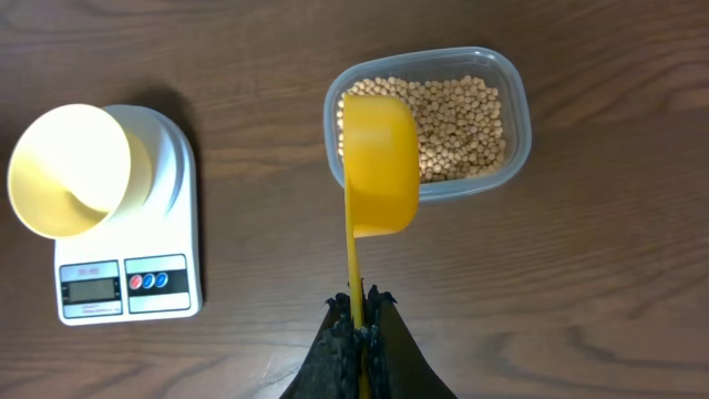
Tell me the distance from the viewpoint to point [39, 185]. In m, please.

Roughly 0.330 meters from the viewpoint.

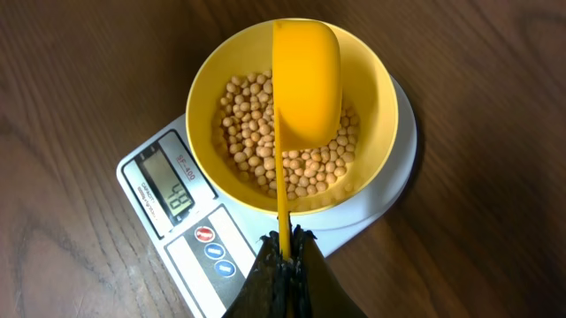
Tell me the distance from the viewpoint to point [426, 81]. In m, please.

Roughly 0.252 meters from the viewpoint.

